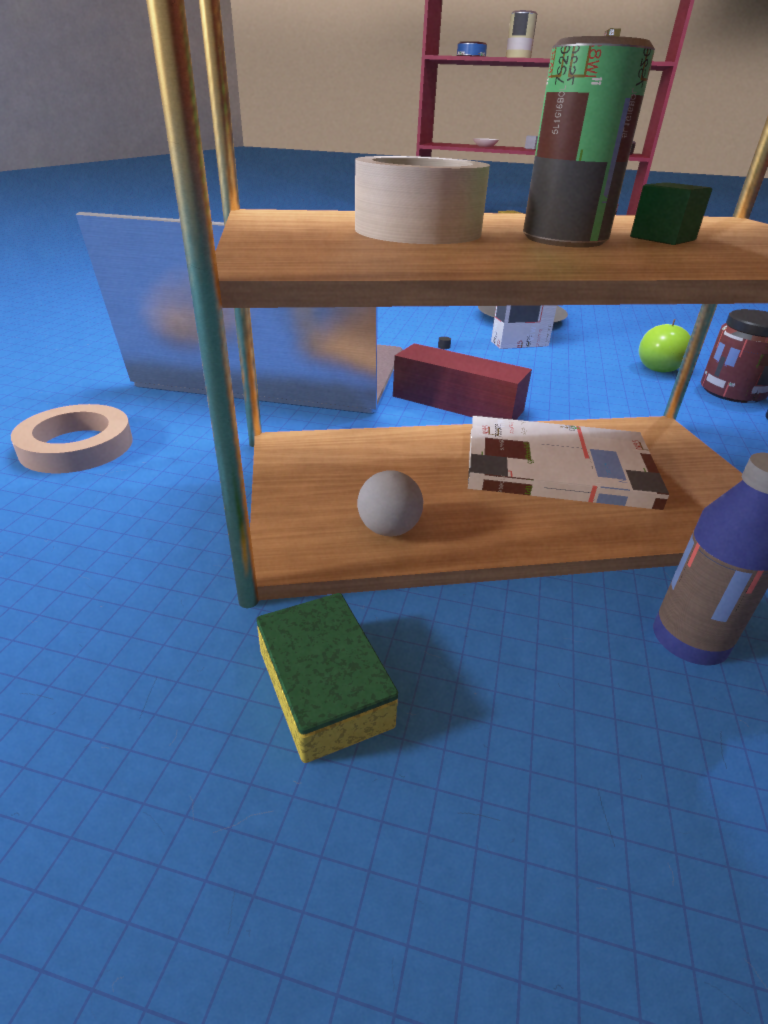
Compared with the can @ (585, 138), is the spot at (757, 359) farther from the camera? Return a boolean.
true

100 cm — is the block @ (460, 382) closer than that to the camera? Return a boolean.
true

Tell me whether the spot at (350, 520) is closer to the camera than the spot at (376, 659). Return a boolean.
false

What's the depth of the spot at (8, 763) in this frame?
33.6 cm

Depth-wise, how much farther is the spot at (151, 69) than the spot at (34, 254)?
220.1 cm

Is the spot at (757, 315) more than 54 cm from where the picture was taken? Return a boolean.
true

